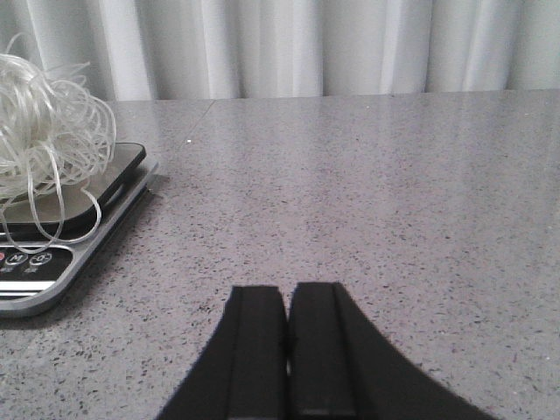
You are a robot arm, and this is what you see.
[INFO] greater camera distance (the spot at pixel (281,196), the spot at pixel (247,143)): the spot at pixel (247,143)
[INFO] sensor-to-spot at pixel (466,263) distance: 0.270m
[INFO] distance from camera to the spot at pixel (174,171): 0.420m
[INFO] the spot at pixel (216,318) distance to camera: 0.235m
[INFO] depth of the spot at pixel (522,154): 0.427m
[INFO] lens-to-spot at pixel (404,248) distance: 0.288m
